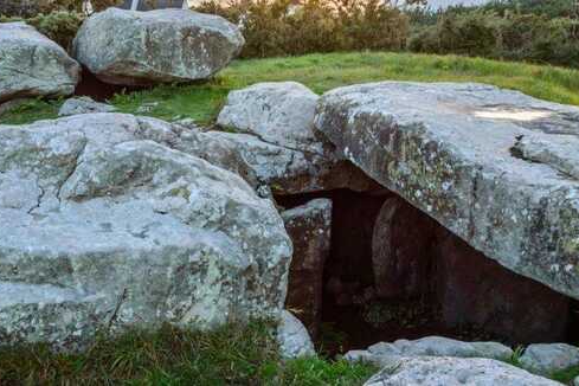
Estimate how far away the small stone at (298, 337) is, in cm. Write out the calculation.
Edges: (287, 310), (299, 357)
Real size: about 37.3 cm
Apparent size = sqrt((299 - 287)^2 + (357 - 310)^2) = 49 px
Focal length: about 730 px
Distance from the camera = focal length * real size / apparent size = 730 * 37.3 / 49 = 555.7 cm
